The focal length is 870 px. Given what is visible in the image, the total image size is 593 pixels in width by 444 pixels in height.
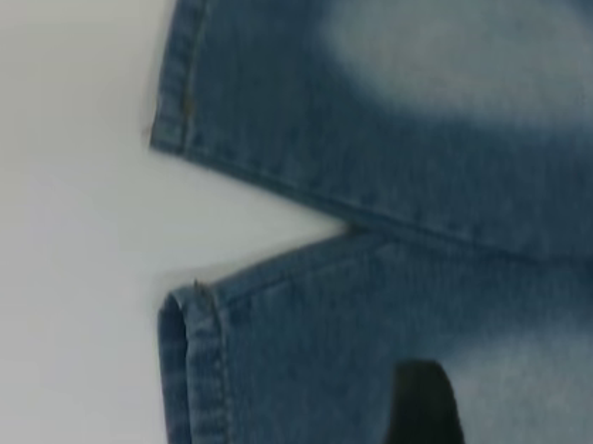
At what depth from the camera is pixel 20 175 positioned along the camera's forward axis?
0.435m

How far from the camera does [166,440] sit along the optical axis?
1.324 ft

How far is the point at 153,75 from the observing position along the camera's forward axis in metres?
0.461

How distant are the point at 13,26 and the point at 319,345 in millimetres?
230

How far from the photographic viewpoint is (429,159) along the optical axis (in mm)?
461

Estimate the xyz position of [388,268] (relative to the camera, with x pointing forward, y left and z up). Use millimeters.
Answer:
(440, -47, -24)

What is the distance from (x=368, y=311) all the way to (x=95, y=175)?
15.3cm

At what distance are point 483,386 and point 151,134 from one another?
21.1 centimetres

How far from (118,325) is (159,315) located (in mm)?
20

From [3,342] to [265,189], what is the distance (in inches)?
5.77

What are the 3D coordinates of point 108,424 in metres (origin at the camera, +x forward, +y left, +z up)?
(0.403, 0.087, -0.094)

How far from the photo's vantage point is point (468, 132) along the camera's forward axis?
46.9 cm

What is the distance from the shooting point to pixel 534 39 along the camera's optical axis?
49.5 cm

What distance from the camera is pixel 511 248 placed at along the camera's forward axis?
1.474ft

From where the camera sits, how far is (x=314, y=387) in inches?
16.41

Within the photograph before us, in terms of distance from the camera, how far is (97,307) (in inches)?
16.50

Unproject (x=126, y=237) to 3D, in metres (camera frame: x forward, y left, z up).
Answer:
(0.431, 0.084, -0.008)

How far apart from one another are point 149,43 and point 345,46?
0.106 metres
